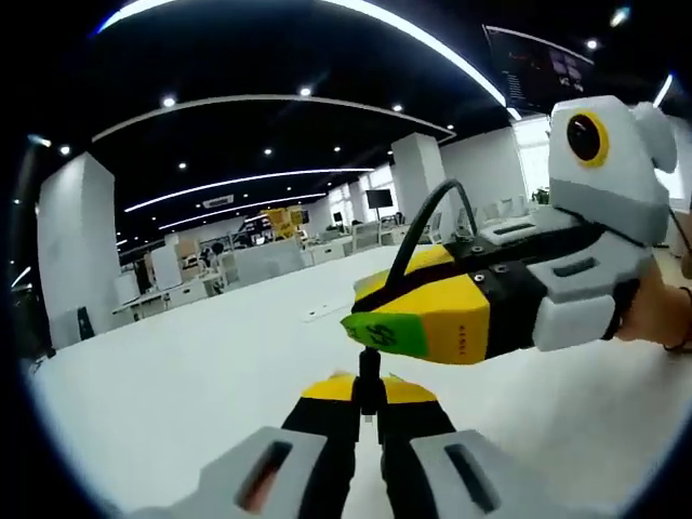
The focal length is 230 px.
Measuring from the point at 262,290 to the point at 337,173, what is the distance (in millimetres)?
5258

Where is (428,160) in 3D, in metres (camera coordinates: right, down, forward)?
(1.303, -2.120, 4.078)

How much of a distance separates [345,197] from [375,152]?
1382 millimetres

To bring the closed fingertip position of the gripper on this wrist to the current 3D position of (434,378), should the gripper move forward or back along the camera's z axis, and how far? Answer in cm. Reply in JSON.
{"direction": "forward", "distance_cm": 7.2}

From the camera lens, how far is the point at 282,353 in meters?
0.302

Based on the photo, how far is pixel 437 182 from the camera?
165.73 inches

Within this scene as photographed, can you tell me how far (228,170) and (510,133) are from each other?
6.090 meters

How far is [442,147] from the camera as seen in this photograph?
198.03 inches

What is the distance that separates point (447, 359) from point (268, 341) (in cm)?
34.6

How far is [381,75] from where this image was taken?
2.208 meters

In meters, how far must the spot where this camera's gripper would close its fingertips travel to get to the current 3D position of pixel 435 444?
0.076

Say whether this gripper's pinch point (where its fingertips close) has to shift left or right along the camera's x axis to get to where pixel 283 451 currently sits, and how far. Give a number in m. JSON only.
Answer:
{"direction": "left", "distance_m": 0.020}

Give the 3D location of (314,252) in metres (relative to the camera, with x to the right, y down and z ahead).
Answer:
(-0.551, -0.162, 2.517)

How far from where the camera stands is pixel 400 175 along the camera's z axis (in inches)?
179.94

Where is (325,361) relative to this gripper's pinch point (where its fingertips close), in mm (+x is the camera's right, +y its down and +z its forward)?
(-44, 68, 142)

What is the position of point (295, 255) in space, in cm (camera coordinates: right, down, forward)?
(-46.2, -7.6, 151.3)

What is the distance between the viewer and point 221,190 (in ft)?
14.835

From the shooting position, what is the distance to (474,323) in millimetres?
67

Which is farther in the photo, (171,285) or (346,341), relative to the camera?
(171,285)

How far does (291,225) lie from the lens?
2570 mm

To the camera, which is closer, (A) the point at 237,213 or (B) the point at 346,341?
(B) the point at 346,341

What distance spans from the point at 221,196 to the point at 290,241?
15.572ft

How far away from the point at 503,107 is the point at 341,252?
13.313ft

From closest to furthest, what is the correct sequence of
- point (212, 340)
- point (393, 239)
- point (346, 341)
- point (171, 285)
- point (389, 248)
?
point (346, 341) < point (212, 340) < point (389, 248) < point (171, 285) < point (393, 239)

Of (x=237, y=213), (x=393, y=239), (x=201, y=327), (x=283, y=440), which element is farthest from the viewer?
(x=237, y=213)

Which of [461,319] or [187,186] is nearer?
[461,319]

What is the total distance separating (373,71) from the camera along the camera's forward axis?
2128 mm
